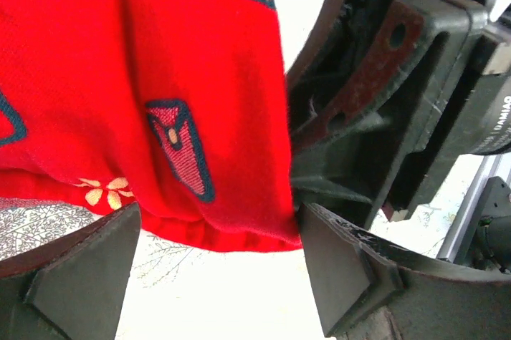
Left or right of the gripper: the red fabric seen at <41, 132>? Left.
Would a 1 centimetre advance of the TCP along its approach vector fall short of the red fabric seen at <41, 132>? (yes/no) Yes.
